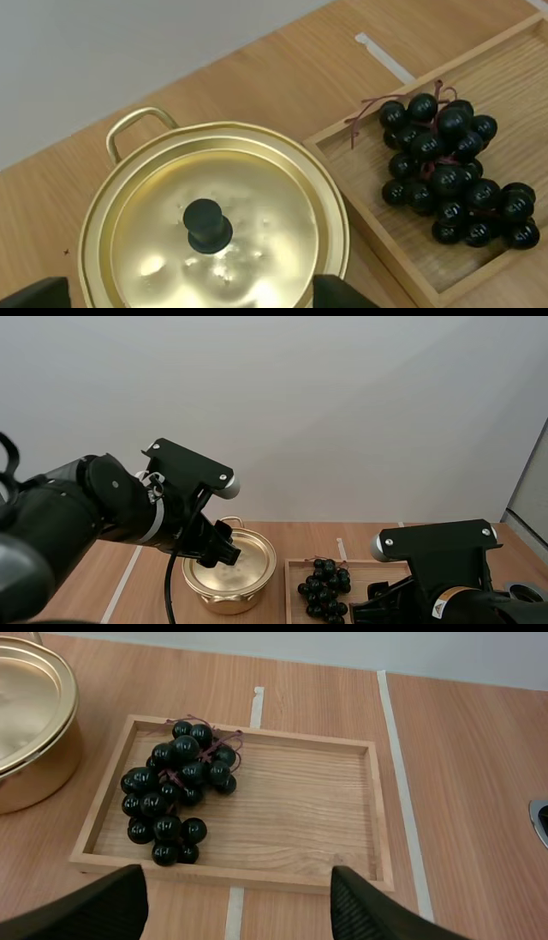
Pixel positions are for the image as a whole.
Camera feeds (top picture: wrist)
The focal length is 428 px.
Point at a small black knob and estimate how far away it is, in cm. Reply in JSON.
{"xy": [208, 225], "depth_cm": 23.8}
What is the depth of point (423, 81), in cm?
36.1
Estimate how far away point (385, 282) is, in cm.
30.8
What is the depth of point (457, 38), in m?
0.409
